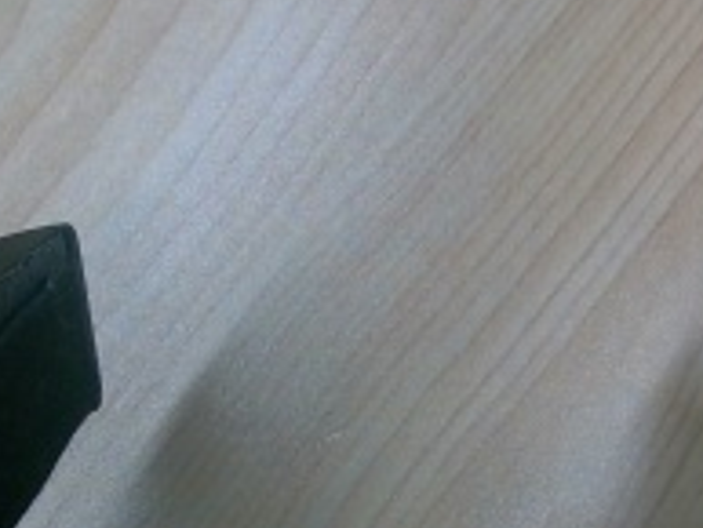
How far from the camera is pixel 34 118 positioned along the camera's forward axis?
130 mm

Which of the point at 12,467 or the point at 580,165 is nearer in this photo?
the point at 12,467

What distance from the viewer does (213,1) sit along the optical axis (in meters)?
0.14

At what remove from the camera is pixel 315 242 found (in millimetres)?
119

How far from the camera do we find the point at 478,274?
0.380ft

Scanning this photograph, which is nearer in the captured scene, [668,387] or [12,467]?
[12,467]

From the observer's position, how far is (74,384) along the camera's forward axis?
0.09 m

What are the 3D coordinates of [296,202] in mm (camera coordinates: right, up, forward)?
(-8, 9, 122)

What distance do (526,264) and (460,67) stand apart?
0.116 feet

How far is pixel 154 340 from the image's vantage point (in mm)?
116

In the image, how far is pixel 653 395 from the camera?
0.355ft

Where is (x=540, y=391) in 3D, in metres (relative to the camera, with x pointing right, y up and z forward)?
(0.027, -0.018, 0.109)

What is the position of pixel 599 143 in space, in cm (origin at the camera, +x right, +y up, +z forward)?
(3.9, 1.9, 12.2)

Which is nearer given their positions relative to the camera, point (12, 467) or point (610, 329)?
point (12, 467)

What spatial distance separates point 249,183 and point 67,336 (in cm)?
4.4

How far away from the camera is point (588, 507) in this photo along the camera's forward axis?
4.08 inches

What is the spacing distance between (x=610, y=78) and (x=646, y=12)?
0.01 metres

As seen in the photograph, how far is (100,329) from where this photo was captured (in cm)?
11.7

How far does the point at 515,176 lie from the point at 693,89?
3.4 cm

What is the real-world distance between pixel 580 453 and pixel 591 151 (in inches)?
1.85

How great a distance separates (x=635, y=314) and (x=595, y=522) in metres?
0.03
